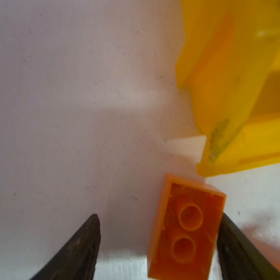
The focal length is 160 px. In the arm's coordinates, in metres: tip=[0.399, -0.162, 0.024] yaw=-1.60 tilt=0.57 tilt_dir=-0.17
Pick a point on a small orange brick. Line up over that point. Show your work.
Small orange brick: at (186, 231)
Where the gripper would land: (154, 226)
Error right in the picture ≈ 0.017 m
Error up in the picture ≈ 0.000 m
Picture right, in the arm's axes = (cos(yaw), sin(yaw)) = (cos(-1.60), sin(-1.60)) = (-0.029, -1.000)
Picture up, in the arm's axes = (-sin(yaw), cos(yaw)) = (1.000, -0.029)
Move = error right × picture right + error up × picture up = 0.017 × (-0.029, -1.000) + 0.000 × (1.000, -0.029) = (0.000, -0.017) m
Target = tip + move = (0.399, -0.162) + (0.000, -0.017) = (0.399, -0.179) m
Distance to move = √(0.000² + (-0.017)²) = 0.017 m
Lined up before the move (within 0.02 m)? 0.017 < 0.02, so yes
